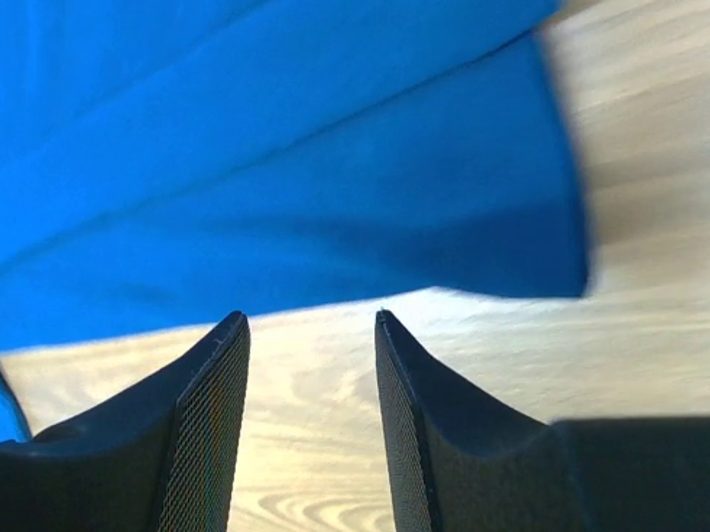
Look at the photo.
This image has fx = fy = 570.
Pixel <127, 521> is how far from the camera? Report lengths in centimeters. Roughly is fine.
about 6 cm
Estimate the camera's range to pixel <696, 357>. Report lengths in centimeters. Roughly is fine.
about 16 cm
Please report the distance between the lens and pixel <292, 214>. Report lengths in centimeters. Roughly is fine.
about 21 cm
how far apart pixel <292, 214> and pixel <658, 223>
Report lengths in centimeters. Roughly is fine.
about 12 cm
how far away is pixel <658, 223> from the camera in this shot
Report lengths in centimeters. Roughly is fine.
about 15 cm
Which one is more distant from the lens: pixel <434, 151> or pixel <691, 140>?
pixel <434, 151>
